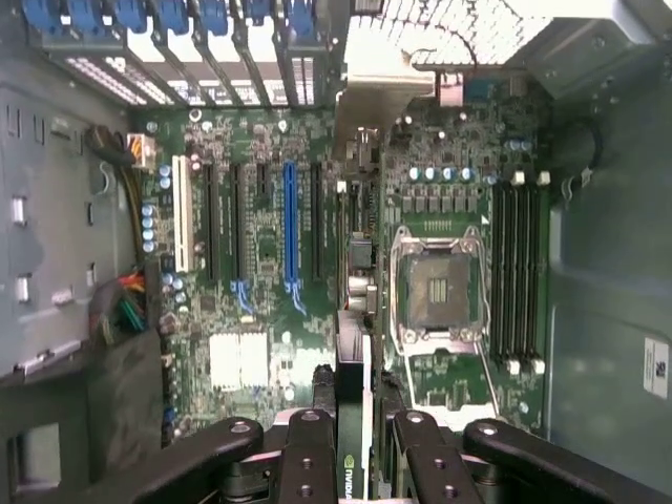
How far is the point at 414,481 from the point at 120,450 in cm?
22.7

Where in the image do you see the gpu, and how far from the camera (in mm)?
[352,415], 130 mm

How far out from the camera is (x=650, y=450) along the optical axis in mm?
226

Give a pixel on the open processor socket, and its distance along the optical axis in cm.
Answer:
(435, 289), 33.0 cm

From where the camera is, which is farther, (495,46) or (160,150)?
(160,150)

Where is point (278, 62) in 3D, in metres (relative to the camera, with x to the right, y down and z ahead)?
(-0.032, -0.109, 0.231)

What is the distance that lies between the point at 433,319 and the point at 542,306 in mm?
91

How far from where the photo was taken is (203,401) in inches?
13.02

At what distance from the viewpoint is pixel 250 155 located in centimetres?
31.9

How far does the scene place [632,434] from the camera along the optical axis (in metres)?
0.242

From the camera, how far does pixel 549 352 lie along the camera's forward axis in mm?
333

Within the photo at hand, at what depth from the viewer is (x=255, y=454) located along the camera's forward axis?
0.312ft

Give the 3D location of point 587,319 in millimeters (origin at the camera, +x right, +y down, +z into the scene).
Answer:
(177, 44, 287)

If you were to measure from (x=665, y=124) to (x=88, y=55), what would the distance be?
0.305m

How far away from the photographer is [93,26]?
19.7 cm

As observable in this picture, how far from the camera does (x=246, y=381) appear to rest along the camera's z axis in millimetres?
325

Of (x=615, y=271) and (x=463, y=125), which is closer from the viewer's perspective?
(x=615, y=271)

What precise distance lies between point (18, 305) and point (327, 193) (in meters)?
0.206

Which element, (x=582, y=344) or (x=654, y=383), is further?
(x=582, y=344)
